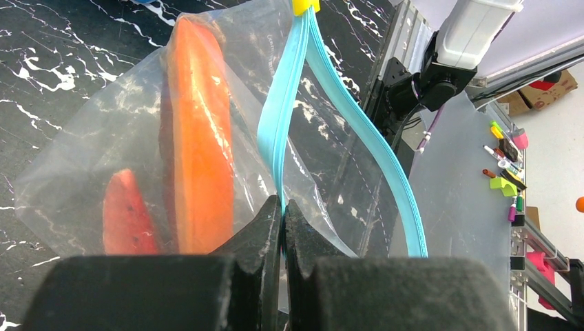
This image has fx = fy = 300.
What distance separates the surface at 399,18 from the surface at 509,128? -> 49.0 centimetres
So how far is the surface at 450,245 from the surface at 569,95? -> 282.2 centimetres
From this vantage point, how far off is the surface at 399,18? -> 62.9 centimetres
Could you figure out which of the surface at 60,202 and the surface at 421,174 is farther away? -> the surface at 421,174
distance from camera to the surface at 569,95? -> 240.1 centimetres
